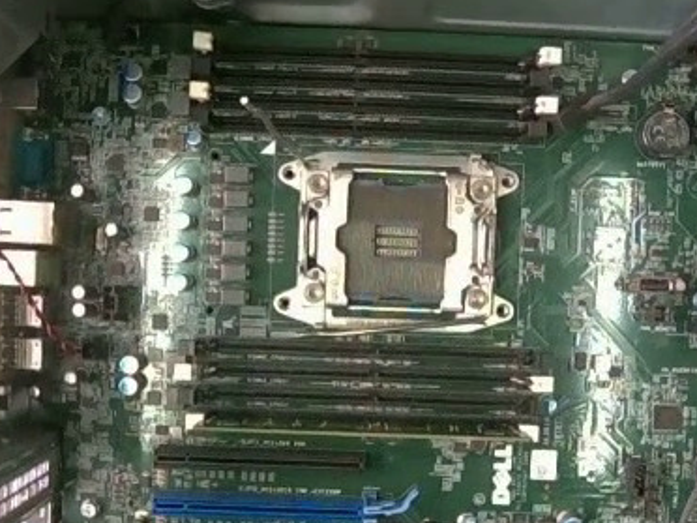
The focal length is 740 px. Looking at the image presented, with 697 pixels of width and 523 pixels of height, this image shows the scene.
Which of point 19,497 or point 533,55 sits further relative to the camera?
point 533,55

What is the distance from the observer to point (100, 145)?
32.2 cm

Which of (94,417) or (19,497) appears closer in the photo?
(19,497)

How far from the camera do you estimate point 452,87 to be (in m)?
0.32

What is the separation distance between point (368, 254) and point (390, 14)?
0.10m

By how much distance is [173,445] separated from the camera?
1.041 ft

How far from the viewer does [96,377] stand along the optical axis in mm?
319

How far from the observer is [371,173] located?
12.45 inches

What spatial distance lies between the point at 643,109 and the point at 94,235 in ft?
0.80

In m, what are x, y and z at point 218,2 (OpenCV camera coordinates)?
(-0.052, -0.104, 0.304)

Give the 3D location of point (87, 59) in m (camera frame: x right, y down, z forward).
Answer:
(-0.113, -0.087, 0.324)

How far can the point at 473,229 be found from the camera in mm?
316

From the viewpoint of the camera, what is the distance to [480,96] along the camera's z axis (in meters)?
0.32

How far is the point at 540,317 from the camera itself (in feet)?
1.04

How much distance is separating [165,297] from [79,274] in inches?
1.52

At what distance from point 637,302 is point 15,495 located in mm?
265

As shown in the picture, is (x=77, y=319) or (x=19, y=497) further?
(x=77, y=319)

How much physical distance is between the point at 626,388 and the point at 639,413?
0.01 metres

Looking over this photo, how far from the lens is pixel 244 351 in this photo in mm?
315

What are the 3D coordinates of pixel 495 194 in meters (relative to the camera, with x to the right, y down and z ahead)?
(0.063, -0.029, 0.317)

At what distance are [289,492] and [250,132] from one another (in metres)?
0.16
